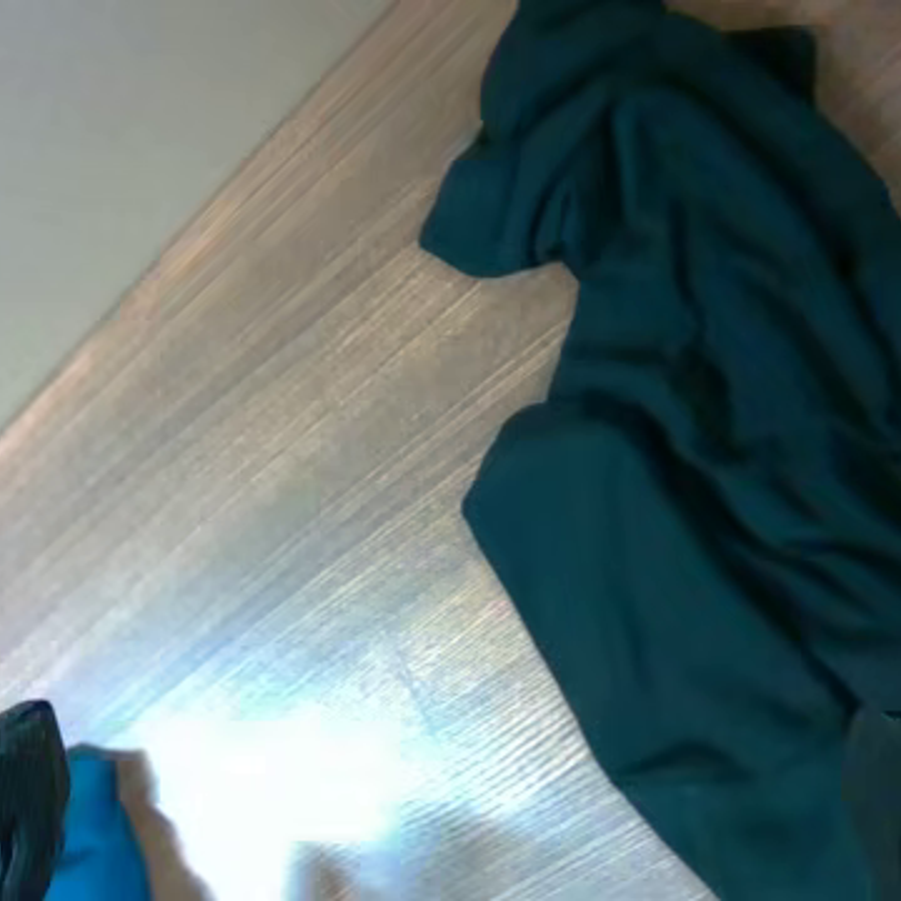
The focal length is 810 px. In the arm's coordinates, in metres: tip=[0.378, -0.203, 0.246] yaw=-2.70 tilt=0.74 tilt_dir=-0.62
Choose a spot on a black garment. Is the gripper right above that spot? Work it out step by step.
Black garment: pixel (844, 499)
Going straight down, the gripper lands at: (727, 659)
Gap right in the picture: about 0.044 m
Gap up in the picture: about 0.056 m
Picture right, in the arm's axes = (cos(yaw), sin(yaw)) = (cos(-2.70), sin(-2.70)) = (-0.904, -0.427)
Picture up, in the arm's axes = (-sin(yaw), cos(yaw)) = (0.427, -0.904)
Move = gap right * picture right + gap up * picture up = 0.044 * (-0.904, -0.427) + 0.056 * (0.427, -0.904) = (-0.016, -0.069) m
Goal = tip + move = (0.378, -0.203) + (-0.016, -0.069) = (0.362, -0.272) m
Distance to move = sqrt((-0.016)^2 + (-0.069)^2) = 0.071 m
Lined up (within 0.02 m)? 0.071 >= 0.02, so no
